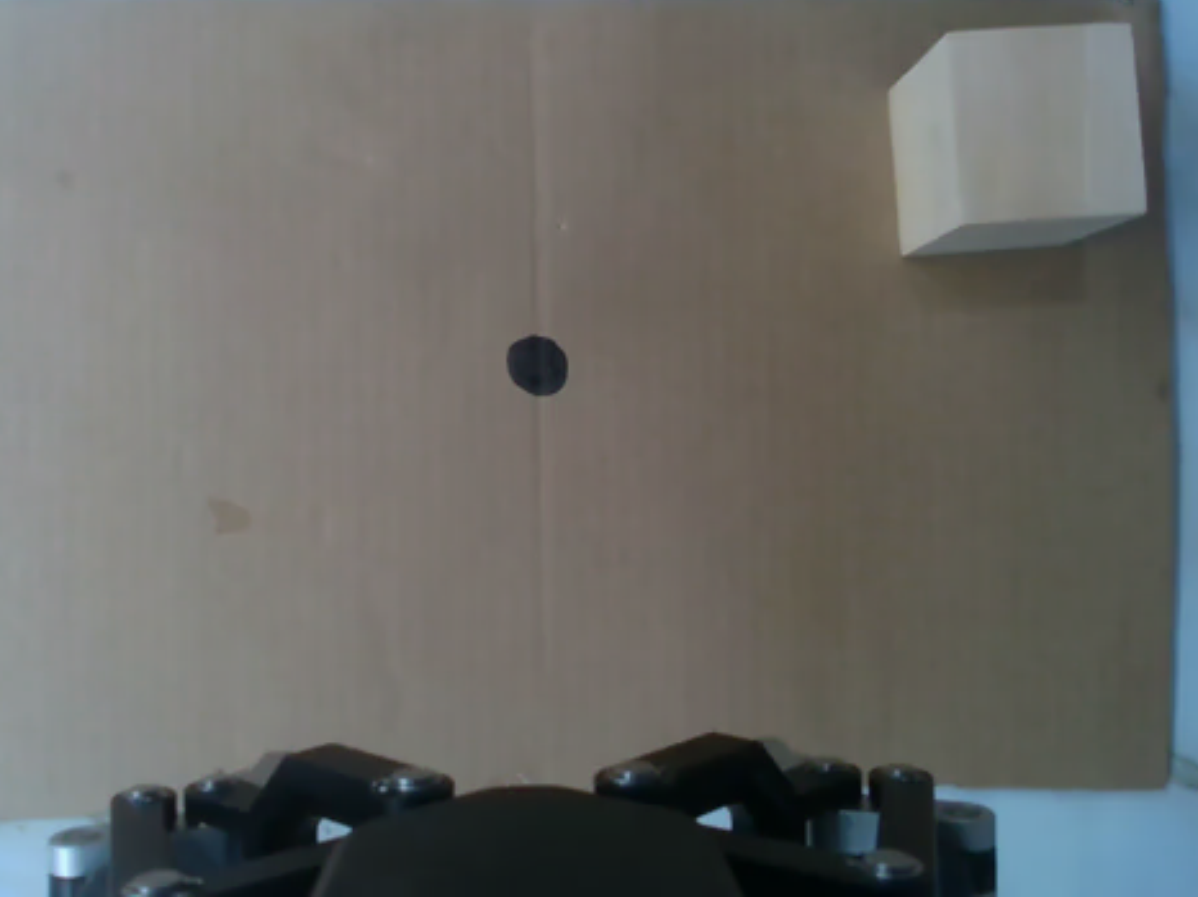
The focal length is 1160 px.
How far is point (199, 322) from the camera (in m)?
0.411
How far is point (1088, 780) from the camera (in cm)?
41.9
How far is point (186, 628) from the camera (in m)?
0.411
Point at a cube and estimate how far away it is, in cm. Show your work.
Pixel: (1014, 101)
Edge pixels: (892, 147), (1141, 128)
Span in pixels = sqrt((1141 - 892)^2 + (147 - 128)^2) = 250 px
Real span ≈ 7.8 cm
Distance = focal length * real span / span in pixels = 1160 * 7.8 / 250 = 36.2 cm
